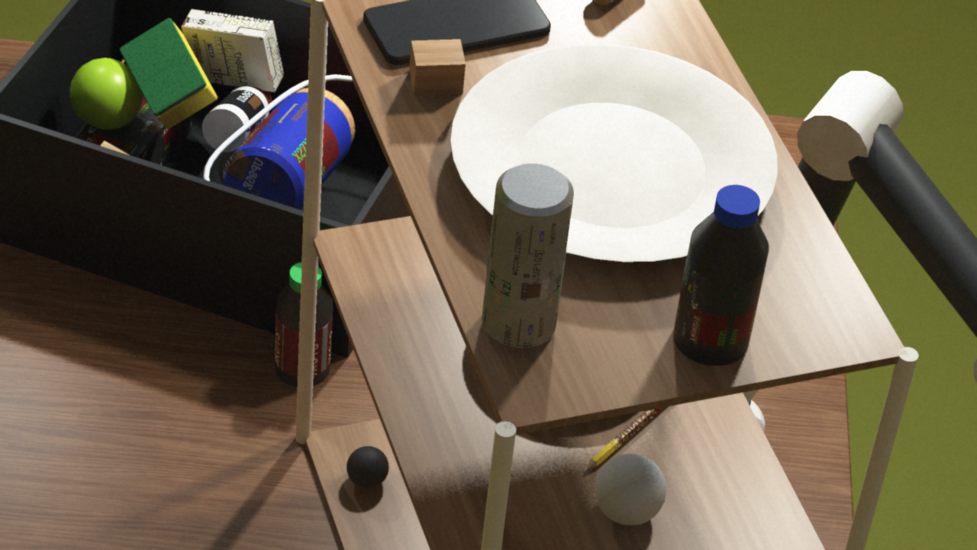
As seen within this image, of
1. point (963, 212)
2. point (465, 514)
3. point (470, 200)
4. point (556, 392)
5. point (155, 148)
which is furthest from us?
point (963, 212)

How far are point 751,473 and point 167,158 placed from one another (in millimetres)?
869

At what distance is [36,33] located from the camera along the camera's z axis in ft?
13.065

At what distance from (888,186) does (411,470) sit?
18.00 inches

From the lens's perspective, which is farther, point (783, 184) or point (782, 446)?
point (782, 446)

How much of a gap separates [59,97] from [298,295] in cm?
40.8

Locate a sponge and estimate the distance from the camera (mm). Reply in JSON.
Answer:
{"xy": [168, 73], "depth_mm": 2542}

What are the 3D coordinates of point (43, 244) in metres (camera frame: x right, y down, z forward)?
(-0.449, -0.031, 2.552)

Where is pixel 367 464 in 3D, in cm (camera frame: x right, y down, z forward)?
(-11.2, 17.5, 233.9)

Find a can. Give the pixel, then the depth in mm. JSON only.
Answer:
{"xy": [527, 254], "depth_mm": 1707}

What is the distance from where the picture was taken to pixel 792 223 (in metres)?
1.892

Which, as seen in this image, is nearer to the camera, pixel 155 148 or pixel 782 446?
pixel 782 446

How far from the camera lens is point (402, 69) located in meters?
1.986

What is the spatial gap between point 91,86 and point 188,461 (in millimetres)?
420

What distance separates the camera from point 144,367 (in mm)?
2466

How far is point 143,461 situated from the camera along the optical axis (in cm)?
238.0

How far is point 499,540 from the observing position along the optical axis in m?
1.793

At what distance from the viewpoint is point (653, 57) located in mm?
1990

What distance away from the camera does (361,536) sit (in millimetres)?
2324
